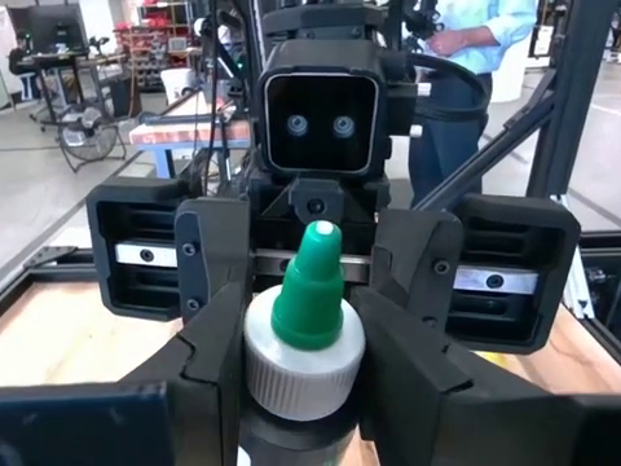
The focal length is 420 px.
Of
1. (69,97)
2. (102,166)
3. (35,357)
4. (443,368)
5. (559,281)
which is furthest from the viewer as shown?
(69,97)

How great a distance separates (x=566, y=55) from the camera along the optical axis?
49.4cm

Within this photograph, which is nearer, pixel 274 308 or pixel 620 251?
pixel 274 308

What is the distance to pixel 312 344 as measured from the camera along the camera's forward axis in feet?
0.273

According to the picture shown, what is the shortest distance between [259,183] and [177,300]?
0.066 meters

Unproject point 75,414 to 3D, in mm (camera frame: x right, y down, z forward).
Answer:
(-20, 15, 33)

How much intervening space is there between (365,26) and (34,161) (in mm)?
4827

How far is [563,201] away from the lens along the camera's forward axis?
1.896ft

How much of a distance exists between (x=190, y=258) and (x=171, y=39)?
6.388 meters

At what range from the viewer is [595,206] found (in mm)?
2794

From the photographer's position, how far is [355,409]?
94mm

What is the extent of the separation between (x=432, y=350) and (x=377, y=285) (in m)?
0.064

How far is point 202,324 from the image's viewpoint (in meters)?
0.079

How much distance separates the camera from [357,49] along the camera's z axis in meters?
0.176

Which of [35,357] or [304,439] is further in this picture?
[35,357]

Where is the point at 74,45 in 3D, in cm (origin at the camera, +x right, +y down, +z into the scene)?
(-282.2, -223.7, 475.2)

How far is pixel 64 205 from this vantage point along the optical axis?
3033 mm
